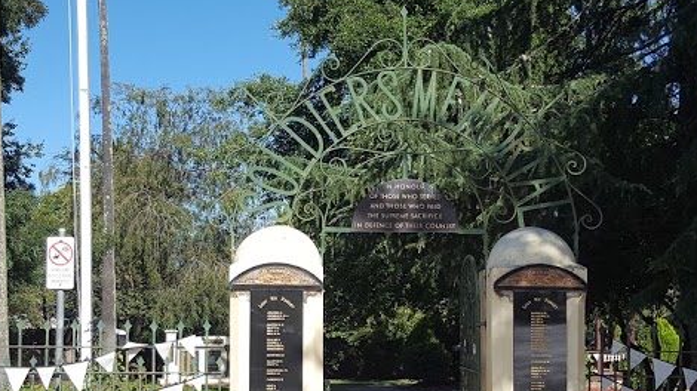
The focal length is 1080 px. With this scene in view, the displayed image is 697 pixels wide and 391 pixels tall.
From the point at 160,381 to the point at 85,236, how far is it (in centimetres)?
938

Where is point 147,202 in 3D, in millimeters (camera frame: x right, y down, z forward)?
(-5325, 183, 28683)

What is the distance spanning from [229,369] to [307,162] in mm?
3460

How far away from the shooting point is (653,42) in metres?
14.7

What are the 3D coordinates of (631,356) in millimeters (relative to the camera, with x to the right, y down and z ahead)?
(2678, 1528, 10270)

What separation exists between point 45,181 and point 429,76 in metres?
27.1

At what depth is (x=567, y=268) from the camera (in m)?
10.0

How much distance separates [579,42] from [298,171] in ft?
21.1

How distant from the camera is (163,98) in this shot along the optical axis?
101 ft

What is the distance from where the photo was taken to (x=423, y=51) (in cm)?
1346

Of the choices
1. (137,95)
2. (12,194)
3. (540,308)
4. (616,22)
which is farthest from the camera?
(137,95)

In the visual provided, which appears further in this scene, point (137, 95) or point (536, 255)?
point (137, 95)

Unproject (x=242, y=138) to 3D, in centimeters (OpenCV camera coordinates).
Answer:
(-126, -67, 1286)

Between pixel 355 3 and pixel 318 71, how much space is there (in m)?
3.23

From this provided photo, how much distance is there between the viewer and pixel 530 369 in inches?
390

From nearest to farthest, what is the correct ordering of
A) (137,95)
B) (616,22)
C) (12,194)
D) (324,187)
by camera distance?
(324,187)
(616,22)
(12,194)
(137,95)

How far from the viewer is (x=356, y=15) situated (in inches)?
928

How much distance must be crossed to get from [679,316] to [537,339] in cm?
323

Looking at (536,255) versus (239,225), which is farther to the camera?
(239,225)

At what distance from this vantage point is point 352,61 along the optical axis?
22820 mm

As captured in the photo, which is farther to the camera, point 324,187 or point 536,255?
point 324,187

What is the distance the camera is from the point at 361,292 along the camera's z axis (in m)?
16.7

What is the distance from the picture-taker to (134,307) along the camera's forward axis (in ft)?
94.4
